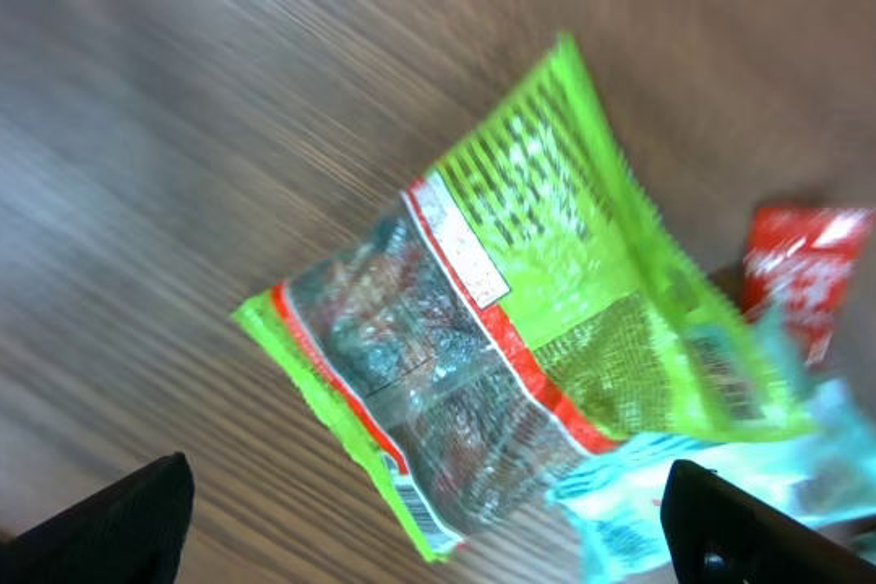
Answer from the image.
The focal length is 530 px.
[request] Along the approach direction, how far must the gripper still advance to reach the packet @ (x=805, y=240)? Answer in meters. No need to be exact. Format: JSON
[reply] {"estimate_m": 0.11}
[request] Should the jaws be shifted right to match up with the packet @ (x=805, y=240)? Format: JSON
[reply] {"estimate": true}
